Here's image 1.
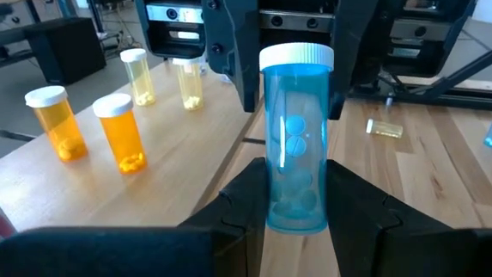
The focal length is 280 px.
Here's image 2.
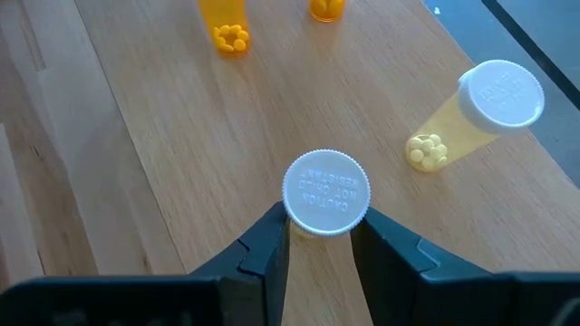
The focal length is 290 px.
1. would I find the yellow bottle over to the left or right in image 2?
right
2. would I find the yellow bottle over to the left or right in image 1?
left
